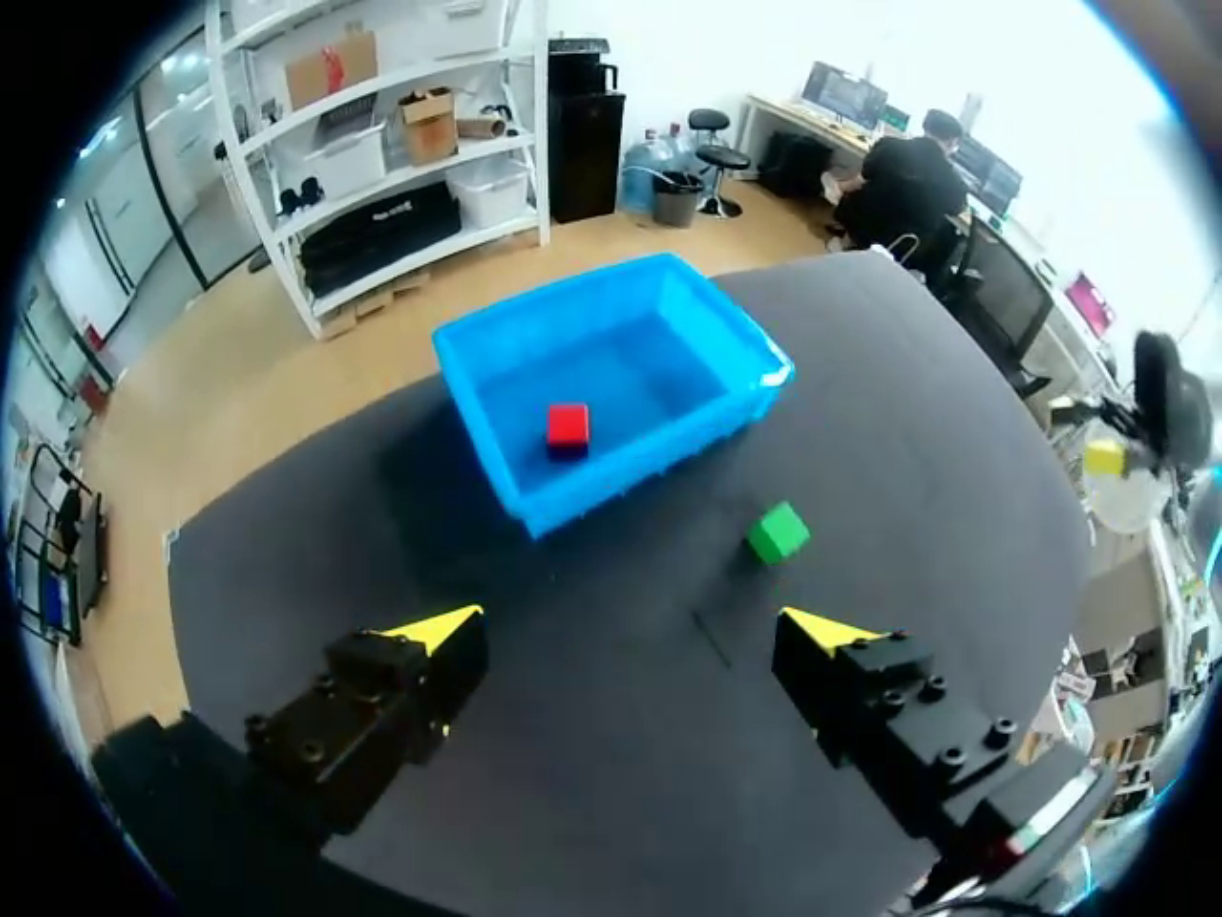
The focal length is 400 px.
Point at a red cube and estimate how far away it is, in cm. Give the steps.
Location: (566, 419)
Endpoints: (568, 405), (568, 457)
Size in pixels = 457 - 405 = 52 px
Actual size: about 3.7 cm
Distance from the camera = focal length * actual size / size in pixels = 400 * 3.7 / 52 = 28.5 cm
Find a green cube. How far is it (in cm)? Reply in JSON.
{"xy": [778, 533], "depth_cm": 26.1}
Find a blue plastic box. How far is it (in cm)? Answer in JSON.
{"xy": [638, 339], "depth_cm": 36.8}
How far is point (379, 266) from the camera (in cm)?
125.8
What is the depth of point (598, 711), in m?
0.225
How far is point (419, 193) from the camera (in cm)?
127.2
